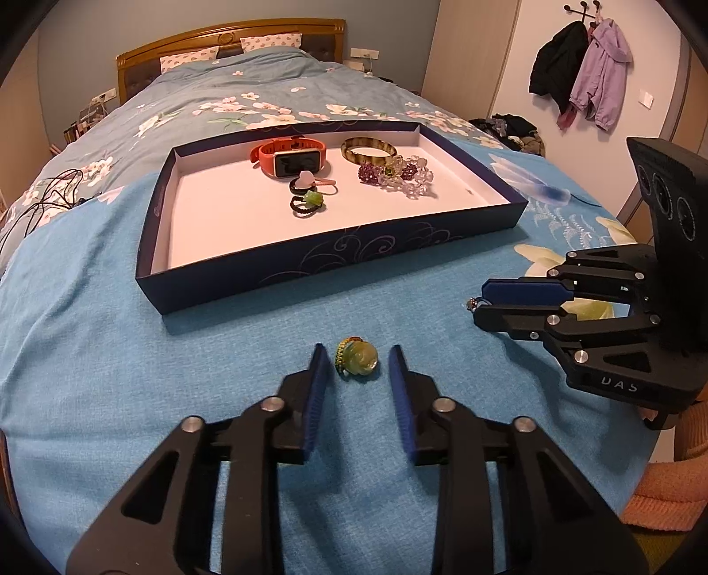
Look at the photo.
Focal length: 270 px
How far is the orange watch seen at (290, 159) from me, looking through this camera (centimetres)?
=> 21.5
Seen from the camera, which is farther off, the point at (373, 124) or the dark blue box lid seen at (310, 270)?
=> point at (373, 124)
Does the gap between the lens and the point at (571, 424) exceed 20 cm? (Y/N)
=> N
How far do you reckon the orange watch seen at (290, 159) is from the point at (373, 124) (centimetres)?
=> 13.3
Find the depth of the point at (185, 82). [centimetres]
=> 97.7
